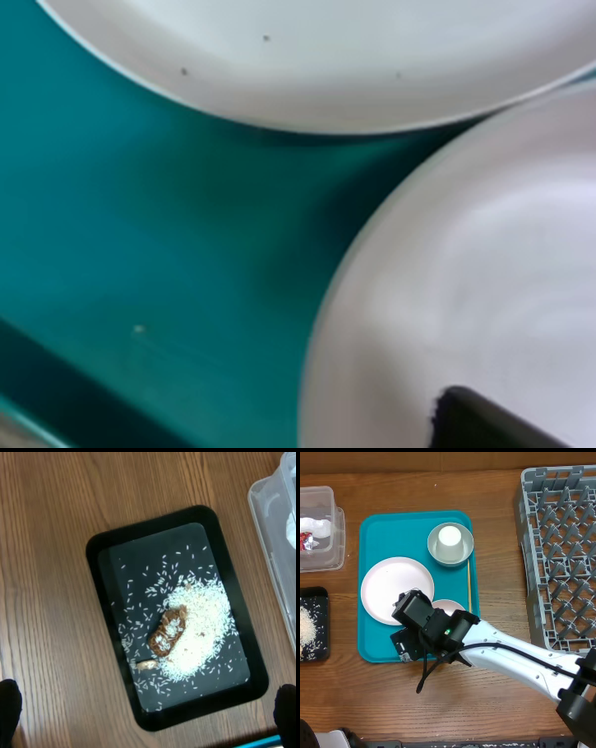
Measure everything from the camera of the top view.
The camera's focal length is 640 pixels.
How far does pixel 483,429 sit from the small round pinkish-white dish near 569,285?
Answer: Roughly 0.078 m.
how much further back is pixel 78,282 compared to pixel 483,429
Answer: The gap is 0.078 m.
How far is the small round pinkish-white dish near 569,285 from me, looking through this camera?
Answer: 0.156 m.
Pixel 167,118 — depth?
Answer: Maybe 0.162 m.
